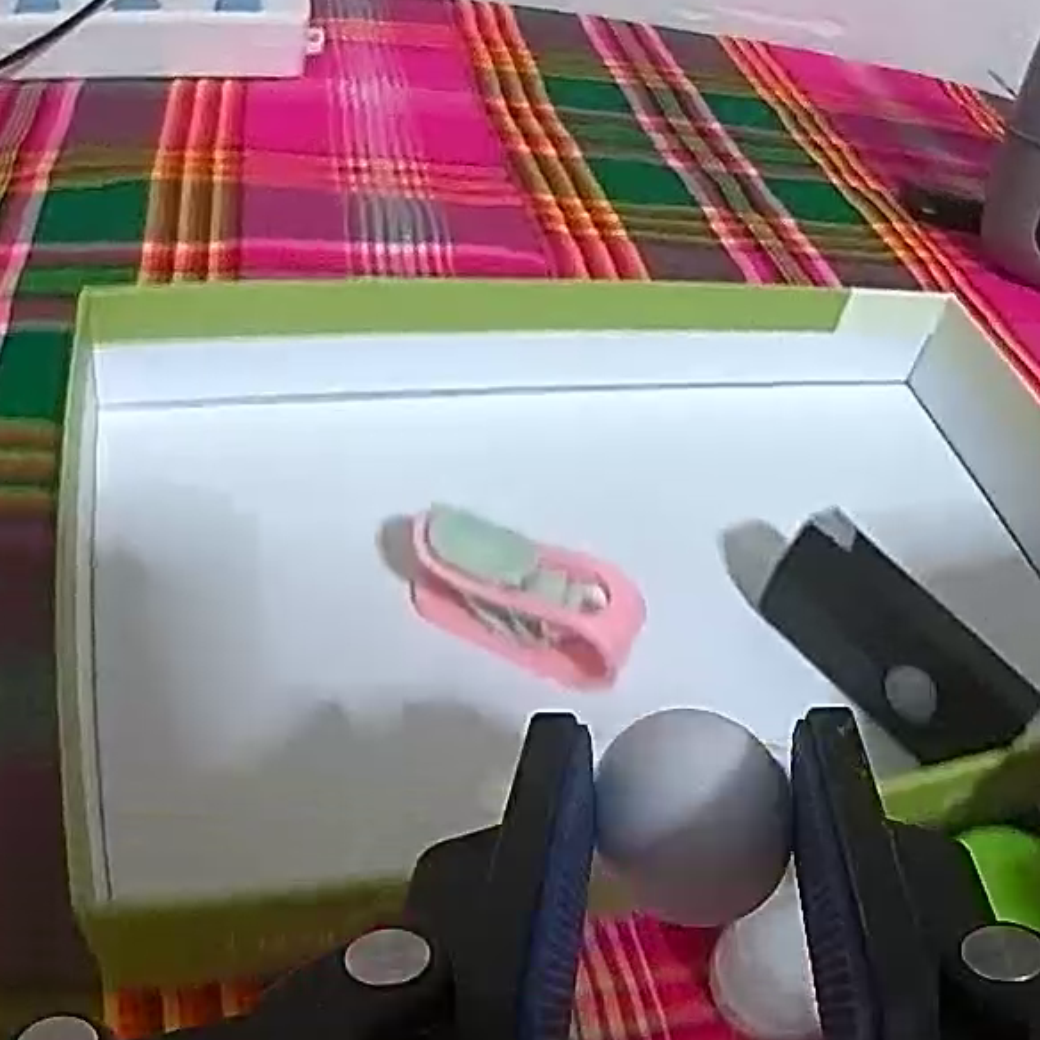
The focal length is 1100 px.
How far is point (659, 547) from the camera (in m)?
0.260
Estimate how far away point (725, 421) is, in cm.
30.1
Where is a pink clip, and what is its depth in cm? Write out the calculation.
Position in the image: (554, 611)
Edge pixels: (412, 555), (632, 643)
Apparent size = √((632 − 412)² + (643 − 555)²) = 237 px
True size ≈ 4.7 cm
Distance = focal length × true size ÷ apparent size = 1100 × 4.7 ÷ 237 = 21.8 cm
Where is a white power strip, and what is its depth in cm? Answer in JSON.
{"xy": [237, 16], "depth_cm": 37.1}
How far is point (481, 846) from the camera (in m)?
0.095
